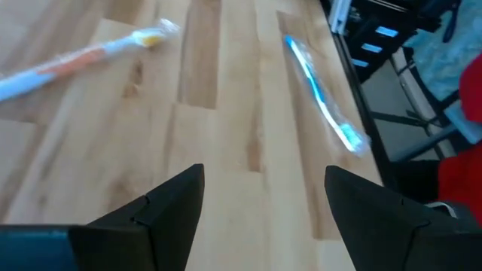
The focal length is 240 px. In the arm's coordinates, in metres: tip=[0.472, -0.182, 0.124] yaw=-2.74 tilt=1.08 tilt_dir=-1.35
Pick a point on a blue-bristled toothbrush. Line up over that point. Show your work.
Blue-bristled toothbrush: pixel (355, 143)
Where the gripper would land: (213, 244)
Offset right in the picture ~ 0.139 m
Offset up in the picture ~ 0.106 m
Picture right, in the arm's axes = (cos(yaw), sin(yaw)) = (cos(-2.74), sin(-2.74)) = (-0.920, -0.391)
Picture up, in the arm's axes = (-sin(yaw), cos(yaw)) = (0.391, -0.920)
Move = offset right * picture right + offset up * picture up = 0.139 * (-0.920, -0.391) + 0.106 * (0.391, -0.920) = (-0.086, -0.152) m
Target = tip + move = (0.472, -0.182) + (-0.086, -0.152) = (0.386, -0.334) m
Distance to move = sqrt((-0.086)**2 + (-0.152)**2) = 0.175 m
Lined up before moving (within 0.02 m)? 0.175 >= 0.02, so no
